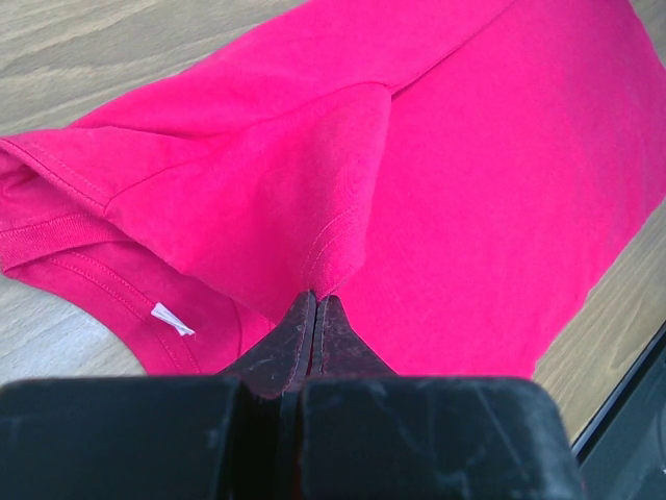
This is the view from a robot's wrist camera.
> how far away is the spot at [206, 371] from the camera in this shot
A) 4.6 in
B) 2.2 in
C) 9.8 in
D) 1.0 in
C
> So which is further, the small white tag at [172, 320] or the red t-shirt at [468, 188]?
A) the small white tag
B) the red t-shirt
B
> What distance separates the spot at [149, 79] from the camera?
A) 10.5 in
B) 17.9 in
A
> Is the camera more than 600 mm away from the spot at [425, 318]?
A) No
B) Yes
A
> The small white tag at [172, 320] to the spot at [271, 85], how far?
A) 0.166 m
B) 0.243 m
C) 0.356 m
A
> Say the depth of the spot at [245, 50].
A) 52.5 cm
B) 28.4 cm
B
